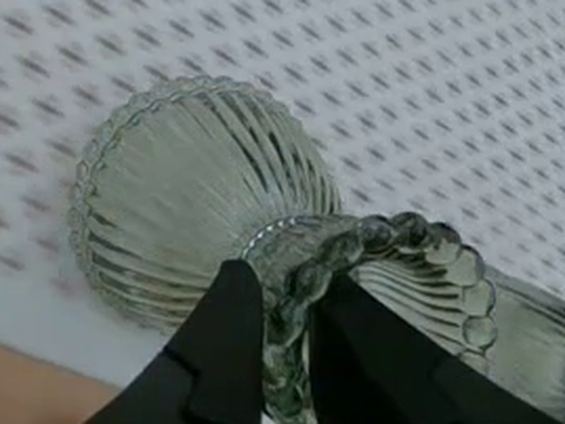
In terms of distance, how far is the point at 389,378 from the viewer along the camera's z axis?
71 millimetres

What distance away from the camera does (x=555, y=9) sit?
11.46 inches

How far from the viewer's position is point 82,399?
32.8cm

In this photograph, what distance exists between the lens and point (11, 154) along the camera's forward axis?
16.6 centimetres

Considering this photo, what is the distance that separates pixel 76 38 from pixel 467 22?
15.4 cm

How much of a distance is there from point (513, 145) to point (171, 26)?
0.149 m

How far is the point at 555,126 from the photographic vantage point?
0.288 meters

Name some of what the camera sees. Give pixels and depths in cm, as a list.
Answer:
- white perforated box (80,38): 17.7 cm

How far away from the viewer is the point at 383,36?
0.782 feet

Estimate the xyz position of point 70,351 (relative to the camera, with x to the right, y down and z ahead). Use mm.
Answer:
(-55, 36, 173)

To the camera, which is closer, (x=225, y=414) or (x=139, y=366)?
(x=225, y=414)

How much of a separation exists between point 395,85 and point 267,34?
5.4cm

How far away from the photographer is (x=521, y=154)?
276mm

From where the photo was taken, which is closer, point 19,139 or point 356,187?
point 19,139

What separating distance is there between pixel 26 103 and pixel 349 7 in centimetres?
11.5

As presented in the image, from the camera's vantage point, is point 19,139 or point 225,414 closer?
point 225,414

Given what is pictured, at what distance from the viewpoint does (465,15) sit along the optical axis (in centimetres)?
26.1

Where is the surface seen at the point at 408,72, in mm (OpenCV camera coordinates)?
(44, -50, 244)
